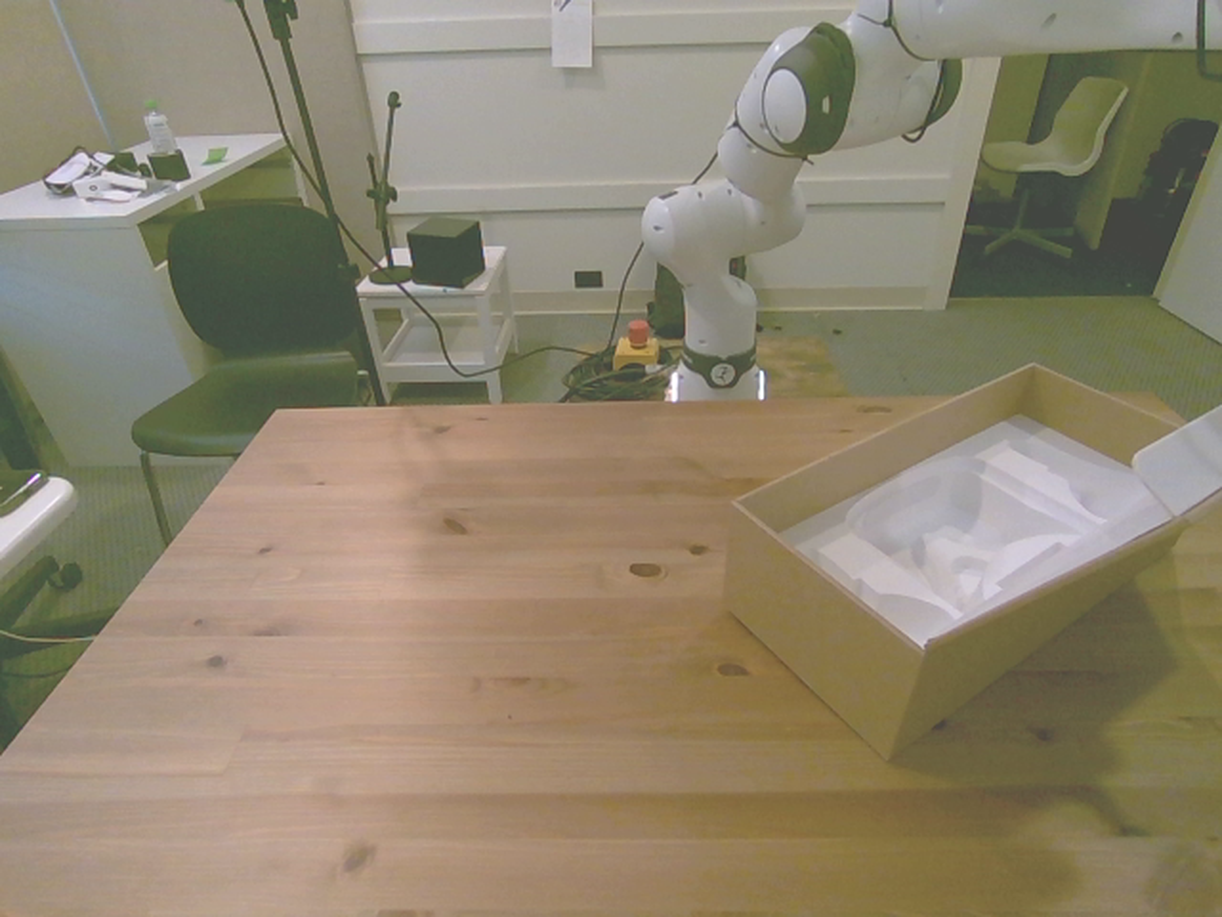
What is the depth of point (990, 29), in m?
0.607
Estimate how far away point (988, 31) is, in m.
0.609
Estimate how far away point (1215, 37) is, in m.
0.553
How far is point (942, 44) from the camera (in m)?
0.655
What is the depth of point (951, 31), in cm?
63.1
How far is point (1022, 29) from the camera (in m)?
0.597
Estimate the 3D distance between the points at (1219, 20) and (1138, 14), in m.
0.054
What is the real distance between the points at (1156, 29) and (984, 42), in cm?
12.0
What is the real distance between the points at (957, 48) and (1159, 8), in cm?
14.2
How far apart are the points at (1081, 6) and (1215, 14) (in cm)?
8.8
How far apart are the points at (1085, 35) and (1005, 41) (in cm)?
5.8
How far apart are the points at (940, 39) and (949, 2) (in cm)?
3.7
